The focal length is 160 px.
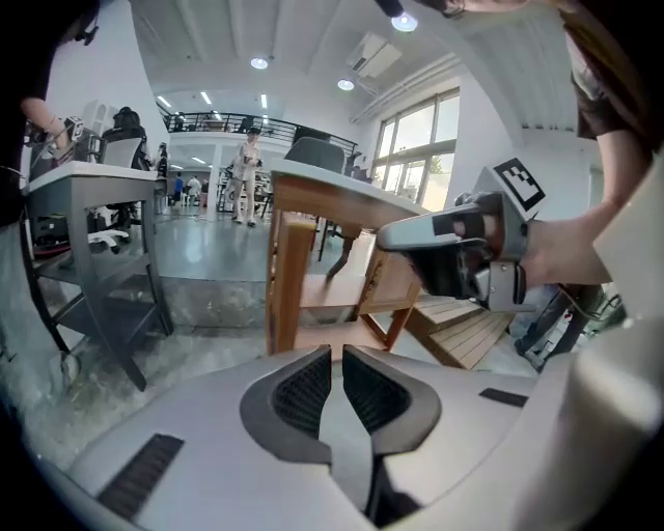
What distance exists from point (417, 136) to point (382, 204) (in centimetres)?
508.4

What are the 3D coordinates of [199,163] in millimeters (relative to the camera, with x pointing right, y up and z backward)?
(-4811, 3684, -4047)

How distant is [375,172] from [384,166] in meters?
0.521

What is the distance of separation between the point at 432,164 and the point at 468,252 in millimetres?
4466

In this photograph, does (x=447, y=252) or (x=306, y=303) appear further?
(x=306, y=303)

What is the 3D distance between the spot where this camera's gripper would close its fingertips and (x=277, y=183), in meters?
0.307

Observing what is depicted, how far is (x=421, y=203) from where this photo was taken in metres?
3.411

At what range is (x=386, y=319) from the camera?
1.153 meters

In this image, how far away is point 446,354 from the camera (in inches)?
30.63

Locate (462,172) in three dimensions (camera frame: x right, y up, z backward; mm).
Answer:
(2401, 1723, -2178)

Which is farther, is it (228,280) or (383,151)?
(383,151)

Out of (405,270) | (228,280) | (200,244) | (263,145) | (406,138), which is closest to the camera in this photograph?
(405,270)

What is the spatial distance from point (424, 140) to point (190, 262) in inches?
206.77

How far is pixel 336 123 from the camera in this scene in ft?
16.789

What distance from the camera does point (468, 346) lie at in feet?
2.689

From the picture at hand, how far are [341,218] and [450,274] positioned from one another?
0.906ft

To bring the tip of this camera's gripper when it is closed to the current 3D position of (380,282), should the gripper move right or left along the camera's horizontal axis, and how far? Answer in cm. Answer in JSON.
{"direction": "right", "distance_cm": 14.6}

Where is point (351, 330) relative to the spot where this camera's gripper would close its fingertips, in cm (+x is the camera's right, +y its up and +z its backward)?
(8.9, -29.8, -69.4)

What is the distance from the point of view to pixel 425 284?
0.164 meters

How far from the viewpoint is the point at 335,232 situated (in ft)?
7.140

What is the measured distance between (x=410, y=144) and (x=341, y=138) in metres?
3.120

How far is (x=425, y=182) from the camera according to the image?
325.2 cm

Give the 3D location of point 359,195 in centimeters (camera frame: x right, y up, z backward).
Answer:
(6.4, 16.9, -35.9)

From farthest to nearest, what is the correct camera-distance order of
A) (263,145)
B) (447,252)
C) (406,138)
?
1. (263,145)
2. (406,138)
3. (447,252)

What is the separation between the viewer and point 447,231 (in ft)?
0.418

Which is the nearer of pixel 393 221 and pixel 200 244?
pixel 393 221

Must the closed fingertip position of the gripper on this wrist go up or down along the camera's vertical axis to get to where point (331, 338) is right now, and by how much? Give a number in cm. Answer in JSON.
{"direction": "down", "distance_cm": 30.6}
